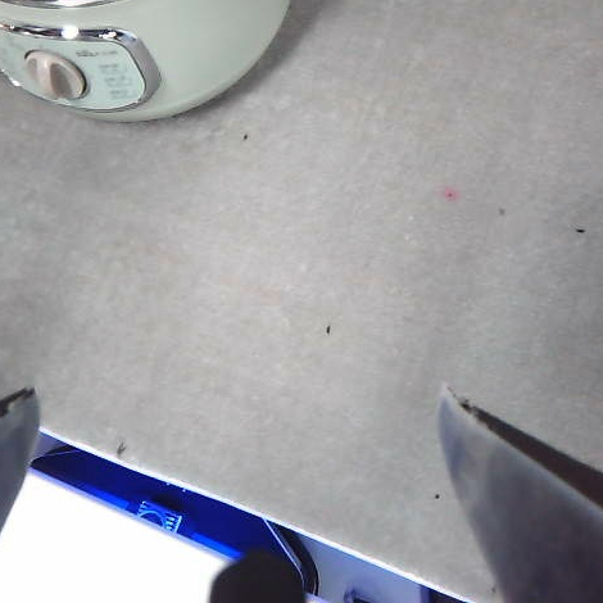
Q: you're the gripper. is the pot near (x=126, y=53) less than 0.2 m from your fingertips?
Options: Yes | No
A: No
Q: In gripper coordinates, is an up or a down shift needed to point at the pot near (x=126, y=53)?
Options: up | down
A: up
